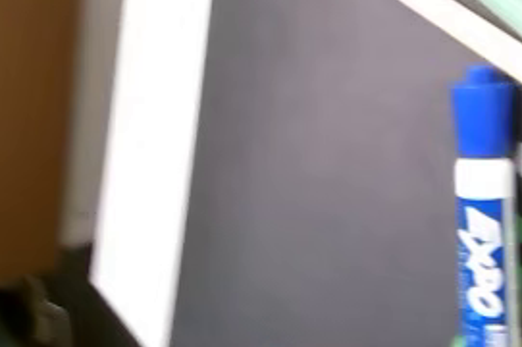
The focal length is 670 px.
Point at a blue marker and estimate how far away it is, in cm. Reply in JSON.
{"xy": [484, 99], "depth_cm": 19.9}
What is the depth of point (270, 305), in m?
0.310
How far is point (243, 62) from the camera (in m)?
0.307
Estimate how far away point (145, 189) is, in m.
0.387
